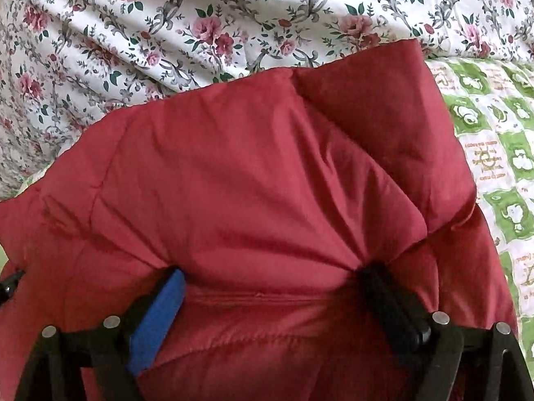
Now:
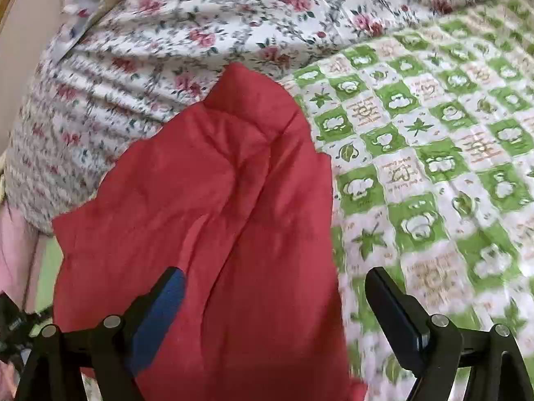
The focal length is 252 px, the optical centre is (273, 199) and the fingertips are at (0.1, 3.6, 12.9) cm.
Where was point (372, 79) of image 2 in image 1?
[493, 116]
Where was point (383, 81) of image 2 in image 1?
[505, 124]
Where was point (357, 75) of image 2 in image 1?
[471, 101]
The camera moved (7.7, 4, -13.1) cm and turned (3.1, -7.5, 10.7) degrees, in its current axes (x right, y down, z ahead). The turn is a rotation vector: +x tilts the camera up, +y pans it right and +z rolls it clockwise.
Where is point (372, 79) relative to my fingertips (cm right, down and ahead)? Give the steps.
Same point in image 1: (493, 116)
Lens distortion: too large to triangulate
Estimated depth ≈ 25.9 cm
Right of the camera ≈ 11.9 cm
Down from the camera ≈ -14.3 cm
Offset = (right, down, depth) - fingertips = (11.9, -14.3, 25.9) - (0.1, 3.6, 12.9) = (11.8, -17.9, 13.0) cm
Between the fingers? no
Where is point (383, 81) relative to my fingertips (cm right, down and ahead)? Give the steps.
Same point in image 1: (505, 124)
Lens distortion: too large to triangulate
Estimated depth ≈ 25.0 cm
Right of the camera ≈ 12.9 cm
Down from the camera ≈ -13.7 cm
Offset = (right, down, depth) - fingertips = (12.9, -13.7, 25.0) - (0.1, 3.6, 12.9) = (12.8, -17.3, 12.1) cm
Between the fingers? no
